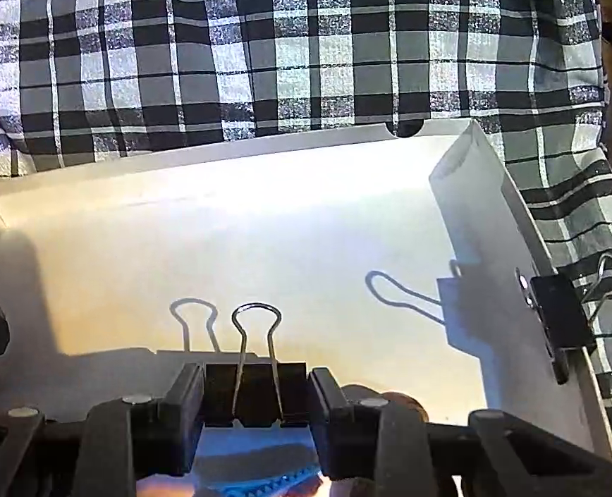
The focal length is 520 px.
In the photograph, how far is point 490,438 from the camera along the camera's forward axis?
79 millimetres

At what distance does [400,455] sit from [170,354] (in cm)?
15.4

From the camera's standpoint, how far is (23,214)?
29.7 centimetres

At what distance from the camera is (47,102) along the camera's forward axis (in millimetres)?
286

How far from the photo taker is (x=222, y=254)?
0.26m

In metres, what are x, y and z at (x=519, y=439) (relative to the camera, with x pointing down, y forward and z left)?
(0.032, 0.079, -0.036)

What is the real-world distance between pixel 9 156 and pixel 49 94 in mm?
57

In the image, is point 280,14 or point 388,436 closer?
point 388,436

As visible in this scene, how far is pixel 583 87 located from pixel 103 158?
286 mm

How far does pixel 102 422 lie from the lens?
8.0 cm

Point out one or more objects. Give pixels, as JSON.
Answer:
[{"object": "black binder clip", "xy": [255, 392]}]

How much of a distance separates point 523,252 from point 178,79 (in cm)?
19.6

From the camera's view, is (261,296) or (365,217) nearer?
(261,296)

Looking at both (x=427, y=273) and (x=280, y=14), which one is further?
(x=280, y=14)

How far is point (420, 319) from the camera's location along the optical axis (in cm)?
20.9

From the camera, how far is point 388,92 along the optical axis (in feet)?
0.91

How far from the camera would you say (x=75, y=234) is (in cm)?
28.3

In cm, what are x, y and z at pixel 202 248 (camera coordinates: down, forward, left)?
(0.0, 26.1, 5.2)
